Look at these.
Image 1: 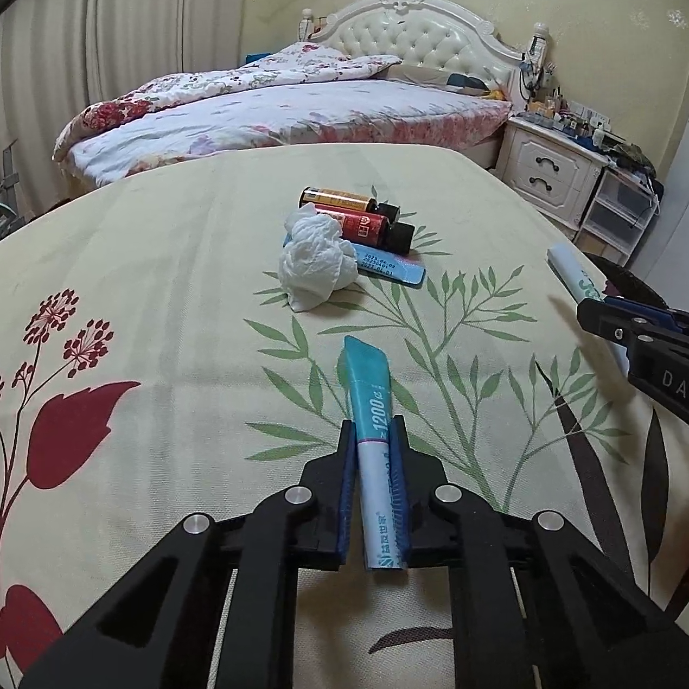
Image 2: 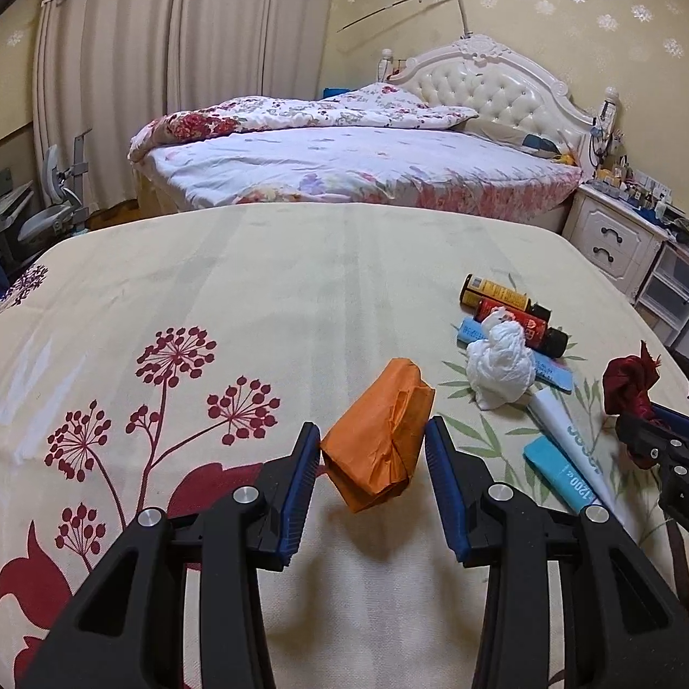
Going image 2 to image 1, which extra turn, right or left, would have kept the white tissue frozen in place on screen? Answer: left
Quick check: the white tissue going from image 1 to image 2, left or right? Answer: right
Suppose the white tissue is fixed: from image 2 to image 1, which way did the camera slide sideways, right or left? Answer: right
